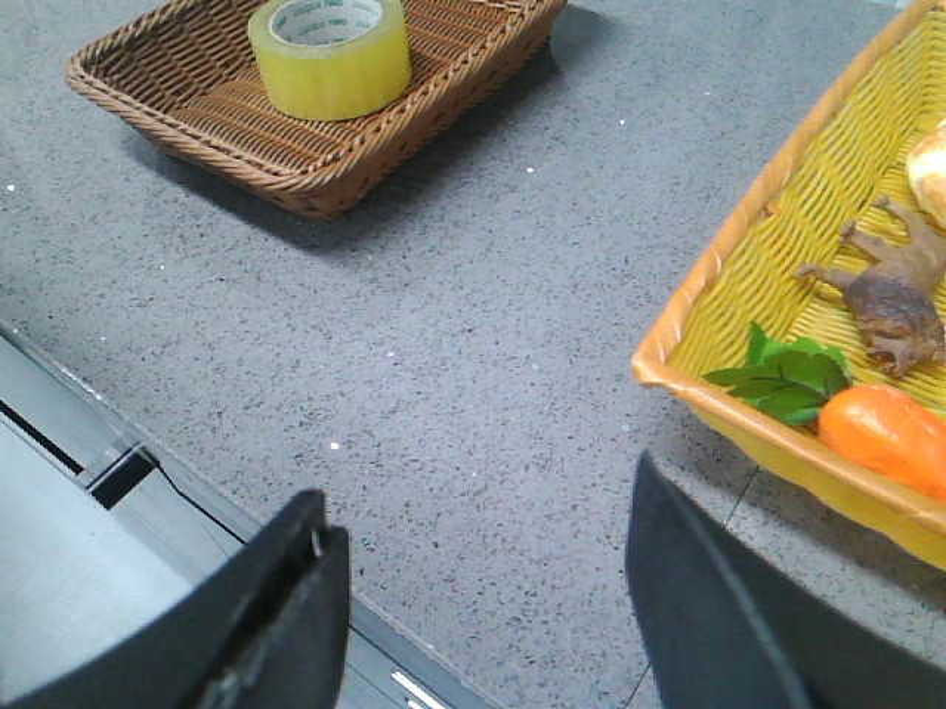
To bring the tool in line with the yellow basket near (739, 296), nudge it right.
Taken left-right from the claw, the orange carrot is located seventeen centimetres right.
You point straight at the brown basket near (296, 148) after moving thirteen centimetres left and two centimetres up.
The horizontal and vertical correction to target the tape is ten centimetres left and eight centimetres up.
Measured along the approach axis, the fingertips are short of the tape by forty-three centimetres.
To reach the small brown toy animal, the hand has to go right.
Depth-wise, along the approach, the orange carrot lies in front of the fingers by seventeen centimetres.
